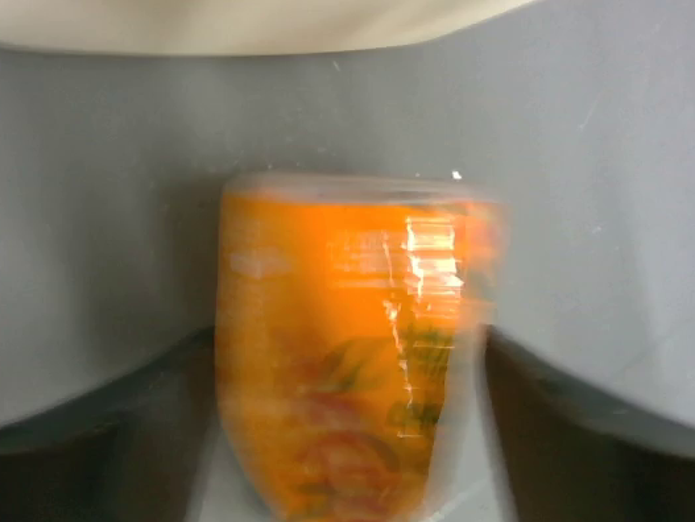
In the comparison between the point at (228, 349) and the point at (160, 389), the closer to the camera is the point at (160, 389).
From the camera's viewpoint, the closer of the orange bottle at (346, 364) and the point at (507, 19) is the orange bottle at (346, 364).
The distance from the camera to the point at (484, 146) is 19 cm.
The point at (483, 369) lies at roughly 14 cm from the camera.
